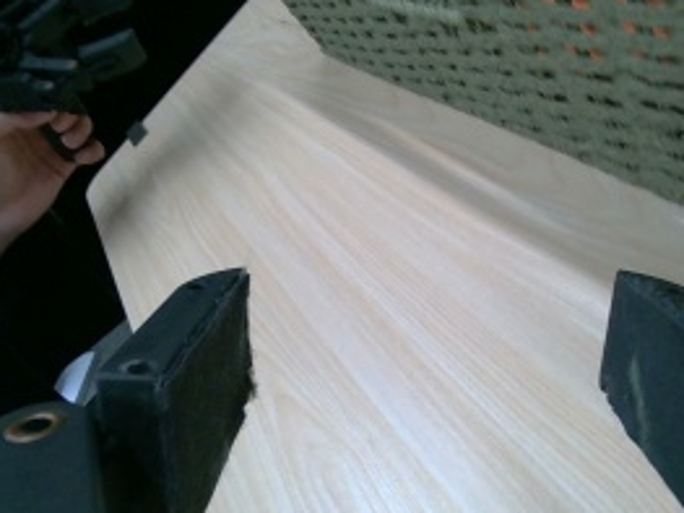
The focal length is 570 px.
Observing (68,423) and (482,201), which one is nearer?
(68,423)

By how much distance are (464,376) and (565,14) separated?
139 millimetres

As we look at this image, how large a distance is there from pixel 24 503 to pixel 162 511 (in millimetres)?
20

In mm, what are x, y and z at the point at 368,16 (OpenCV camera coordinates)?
(14, -130, 308)

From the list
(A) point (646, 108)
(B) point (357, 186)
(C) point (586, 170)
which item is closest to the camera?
(A) point (646, 108)

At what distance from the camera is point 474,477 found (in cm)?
20.6

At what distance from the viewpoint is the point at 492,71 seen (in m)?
0.241

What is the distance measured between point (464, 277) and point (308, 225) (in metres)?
0.125

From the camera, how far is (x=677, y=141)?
177 mm

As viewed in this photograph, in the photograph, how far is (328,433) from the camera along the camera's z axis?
0.853 feet

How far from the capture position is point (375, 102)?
1.218 ft

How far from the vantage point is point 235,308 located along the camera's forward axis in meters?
0.092

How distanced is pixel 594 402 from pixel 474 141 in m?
0.153

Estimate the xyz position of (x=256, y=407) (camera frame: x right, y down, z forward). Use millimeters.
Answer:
(-45, 80, 299)

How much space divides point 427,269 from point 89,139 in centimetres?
38.7

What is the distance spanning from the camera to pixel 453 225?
0.276 meters

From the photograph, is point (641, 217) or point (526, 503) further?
point (641, 217)

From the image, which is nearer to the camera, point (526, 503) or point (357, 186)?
point (526, 503)

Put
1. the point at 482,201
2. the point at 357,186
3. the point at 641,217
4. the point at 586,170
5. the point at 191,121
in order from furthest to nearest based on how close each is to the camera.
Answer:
1. the point at 191,121
2. the point at 357,186
3. the point at 482,201
4. the point at 586,170
5. the point at 641,217

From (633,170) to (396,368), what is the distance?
0.422 feet

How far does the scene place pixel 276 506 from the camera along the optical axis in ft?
0.845

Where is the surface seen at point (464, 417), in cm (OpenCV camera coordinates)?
(4.9, 6.4, 22.2)

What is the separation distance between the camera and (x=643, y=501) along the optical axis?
169 mm
